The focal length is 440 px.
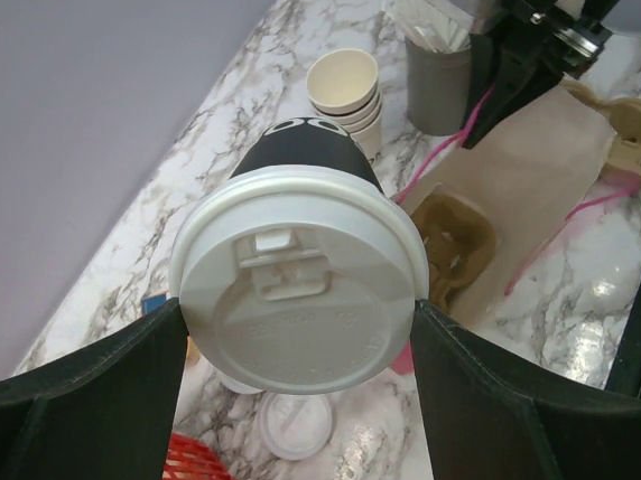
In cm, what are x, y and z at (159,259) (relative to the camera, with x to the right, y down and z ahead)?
(-24.6, 2.9, 66.8)

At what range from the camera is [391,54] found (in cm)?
73.7

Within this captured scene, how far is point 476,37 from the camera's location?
26.2cm

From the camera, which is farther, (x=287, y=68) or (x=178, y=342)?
(x=287, y=68)

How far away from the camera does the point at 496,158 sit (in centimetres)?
35.9

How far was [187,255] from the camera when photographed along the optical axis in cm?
13.5

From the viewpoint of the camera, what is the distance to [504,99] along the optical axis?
11.23 inches

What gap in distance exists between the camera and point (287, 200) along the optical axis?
0.126m

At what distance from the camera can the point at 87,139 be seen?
619mm

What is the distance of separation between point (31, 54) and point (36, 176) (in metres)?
0.150

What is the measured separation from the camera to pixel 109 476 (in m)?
0.087

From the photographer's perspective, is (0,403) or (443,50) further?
(443,50)

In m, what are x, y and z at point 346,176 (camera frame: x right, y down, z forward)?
(0.008, -0.019, 0.134)

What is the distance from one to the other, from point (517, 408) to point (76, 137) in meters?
0.670

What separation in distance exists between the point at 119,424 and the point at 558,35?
260mm

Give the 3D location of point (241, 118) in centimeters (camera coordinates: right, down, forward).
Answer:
(-13.4, -20.6, 75.0)

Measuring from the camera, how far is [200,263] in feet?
0.423

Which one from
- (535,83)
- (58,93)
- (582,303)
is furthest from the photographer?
(58,93)

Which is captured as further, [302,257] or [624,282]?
[624,282]

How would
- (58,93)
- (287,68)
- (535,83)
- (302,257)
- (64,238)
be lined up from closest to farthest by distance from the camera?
(302,257), (535,83), (58,93), (64,238), (287,68)

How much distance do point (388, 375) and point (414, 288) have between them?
42.6 centimetres

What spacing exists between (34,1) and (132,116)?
193 millimetres

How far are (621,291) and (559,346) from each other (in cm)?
10.1
